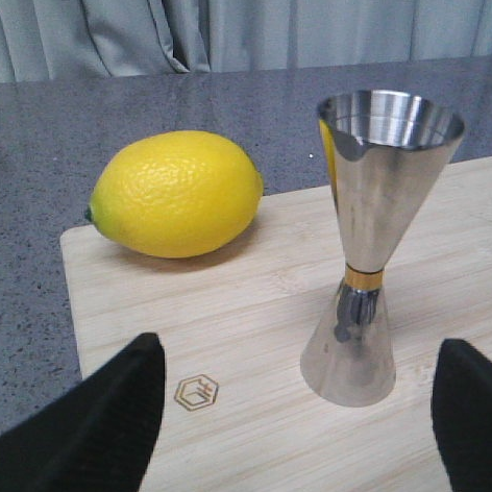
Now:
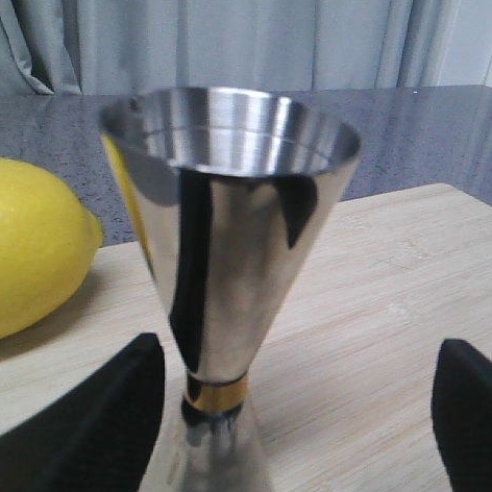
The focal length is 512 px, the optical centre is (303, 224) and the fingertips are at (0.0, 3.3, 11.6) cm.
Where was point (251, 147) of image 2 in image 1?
[394, 127]
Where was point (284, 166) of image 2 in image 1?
[414, 140]
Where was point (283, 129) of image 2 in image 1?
[415, 116]
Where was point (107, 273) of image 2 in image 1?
[262, 216]
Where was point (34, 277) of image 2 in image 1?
[227, 214]
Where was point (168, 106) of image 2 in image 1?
[350, 102]
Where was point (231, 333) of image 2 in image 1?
[380, 238]
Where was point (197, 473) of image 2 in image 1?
[351, 324]
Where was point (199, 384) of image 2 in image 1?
[353, 271]
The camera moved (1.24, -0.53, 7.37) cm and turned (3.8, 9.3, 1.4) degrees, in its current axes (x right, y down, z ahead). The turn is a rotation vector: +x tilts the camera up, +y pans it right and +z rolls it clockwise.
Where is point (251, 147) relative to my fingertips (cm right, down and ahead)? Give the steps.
Match in image 1: (394, 127)
Lens distortion: small
Without the rotation = (394, 127) rotated by (-3.8, -9.3, -1.4) degrees = (308, 162)
Shift in x = 308 − 251 = 57 px
Pixels from centre = 308 − 303 = 5 px
Depth = (focal length × move right − pixels from centre × move ahead) / shift = (512 × 1.24 − 5 × 7.37) / 57 = (634.88 − 36.85) / 57 = 598.03 / 57 = 10.5 cm
Right of the camera = (x − centre x) × depth / focal length = (251 − 303) × 10.5 / 512 = -1.1 cm
Down from the camera = (y − centre y) × depth / focal length = (147 − 224) × 10.5 / 512 = -1.6 cm
From the fingertips = (right, down, depth) − fingertips = (-1.1, -1.6, 10.5) − (0.0, 3.3, 11.6) = (-1.1, -4.9, -1.1) cm
Would the fingertips close on that exact spot? no
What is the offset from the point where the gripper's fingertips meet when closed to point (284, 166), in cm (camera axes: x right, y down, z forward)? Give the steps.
Match in image 1: (414, 140)
Lens distortion: small
Without the rotation = (414, 140) rotated by (-3.8, -9.3, -1.4) degrees = (327, 174)
Shift in x = 327 − 284 = 43 px
Pixels from centre = 327 − 303 = 24 px
Depth = (focal length × move right − pixels from centre × move ahead) / shift = (512 × 1.24 − 24 × 7.37) / 43 = (634.88 − 176.88) / 43 = 458 / 43 = 10.7 cm
Right of the camera = (x − centre x) × depth / focal length = (284 − 303) × 10.7 / 512 = -0.4 cm
Down from the camera = (y − centre y) × depth / focal length = (166 − 224) × 10.7 / 512 = -1.2 cm
From the fingertips = (right, down, depth) − fingertips = (-0.4, -1.2, 10.7) − (0.0, 3.3, 11.6) = (-0.4, -4.5, -0.9) cm
Would the fingertips close on that exact spot? no
